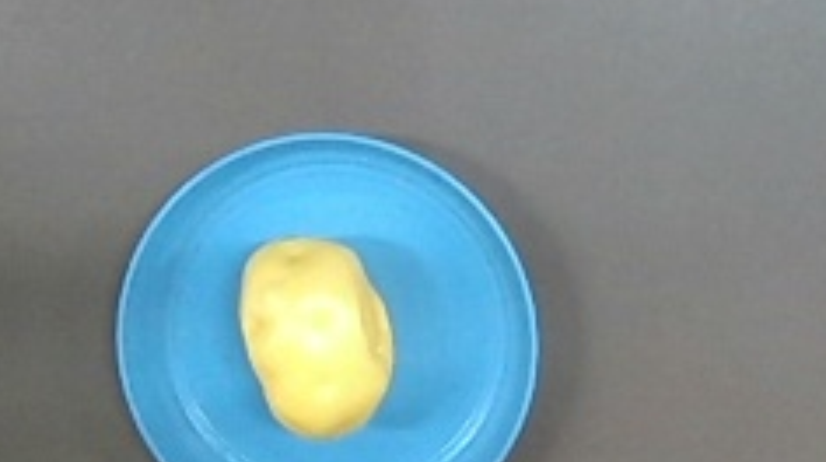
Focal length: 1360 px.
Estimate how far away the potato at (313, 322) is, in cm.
61.6
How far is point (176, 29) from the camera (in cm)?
63.9
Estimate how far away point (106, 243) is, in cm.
65.3
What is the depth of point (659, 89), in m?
0.633
